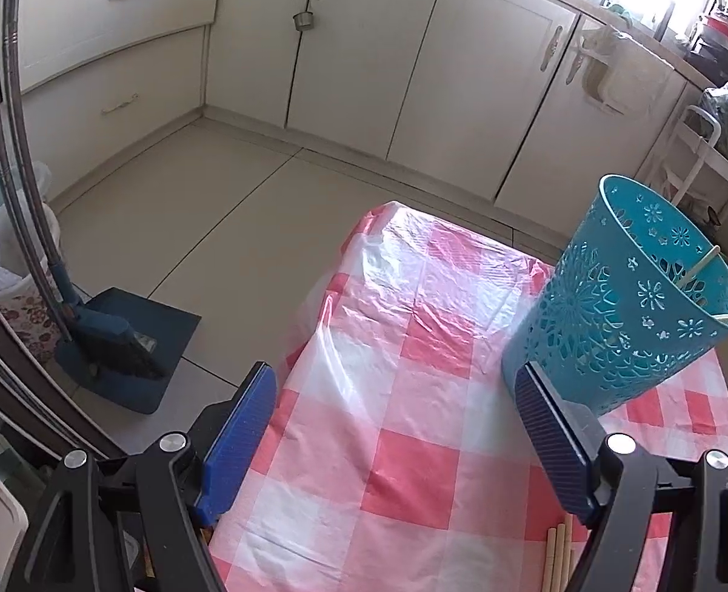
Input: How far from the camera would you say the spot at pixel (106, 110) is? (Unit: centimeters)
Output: 76.9 centimeters
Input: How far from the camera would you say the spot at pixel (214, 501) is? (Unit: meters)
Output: 0.069 meters
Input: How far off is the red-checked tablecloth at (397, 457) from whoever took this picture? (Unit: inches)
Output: 8.5 inches
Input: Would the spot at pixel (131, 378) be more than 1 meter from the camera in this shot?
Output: no
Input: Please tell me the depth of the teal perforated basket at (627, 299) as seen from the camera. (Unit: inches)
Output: 6.1 inches
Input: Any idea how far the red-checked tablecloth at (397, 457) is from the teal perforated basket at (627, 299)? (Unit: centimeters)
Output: 16.0 centimeters
